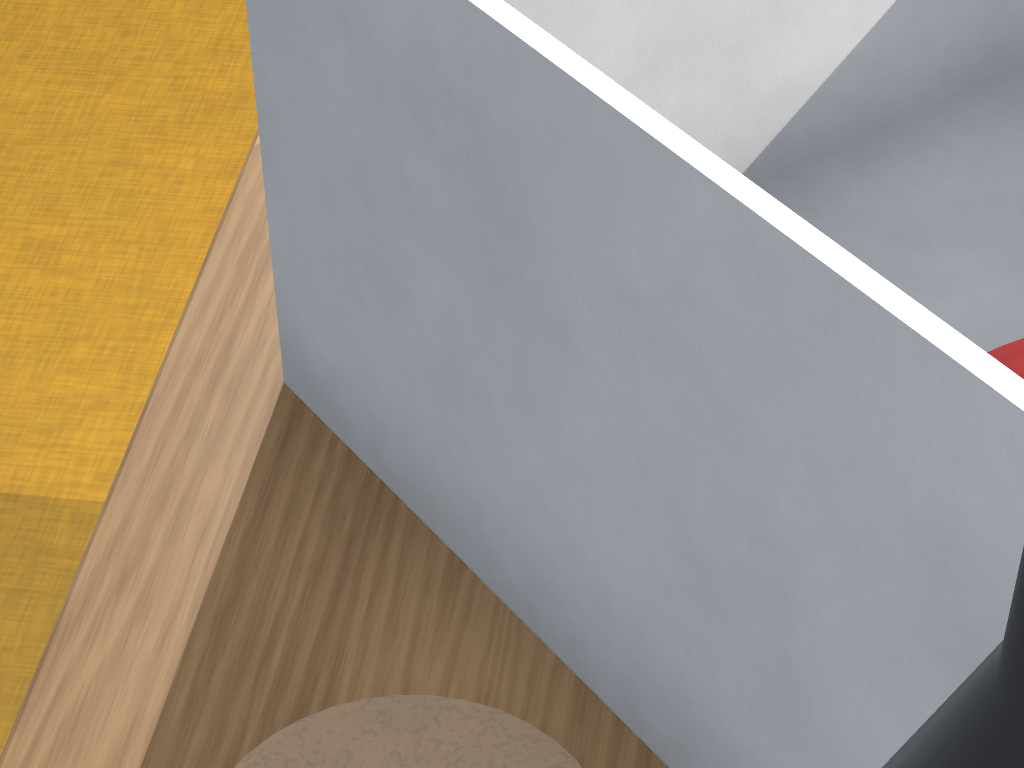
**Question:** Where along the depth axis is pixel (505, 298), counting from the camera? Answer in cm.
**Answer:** 55.2 centimeters

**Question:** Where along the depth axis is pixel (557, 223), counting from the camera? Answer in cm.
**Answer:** 51.8 centimeters

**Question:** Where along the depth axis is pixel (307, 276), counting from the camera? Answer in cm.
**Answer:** 64.2 centimeters

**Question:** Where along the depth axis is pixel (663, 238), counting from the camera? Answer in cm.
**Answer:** 48.5 centimeters

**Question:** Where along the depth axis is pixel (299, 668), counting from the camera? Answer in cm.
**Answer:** 60.1 centimeters

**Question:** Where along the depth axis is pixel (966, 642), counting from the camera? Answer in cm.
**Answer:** 45.0 centimeters

